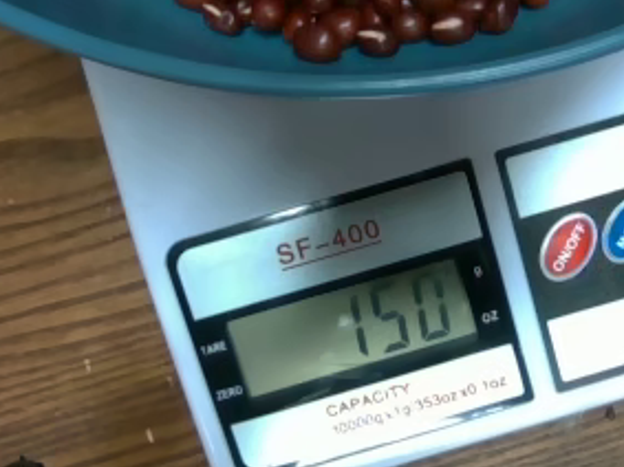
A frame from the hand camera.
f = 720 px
- Estimate how far from the lens pixel x=303, y=175 is.
- Approx. 155 millimeters.
- What's the distance to pixel x=305, y=287 from the camera position?
- Approx. 156 millimeters.
- Estimate depth: pixel x=300, y=408.
- Approx. 159 millimeters.
- Is pixel x=422, y=335 in excess of 300 millimeters from the lens?
- Nope.
- Depth check: which is nearer the camera, pixel x=622, y=346 or pixel x=413, y=45?
- Pixel x=413, y=45.
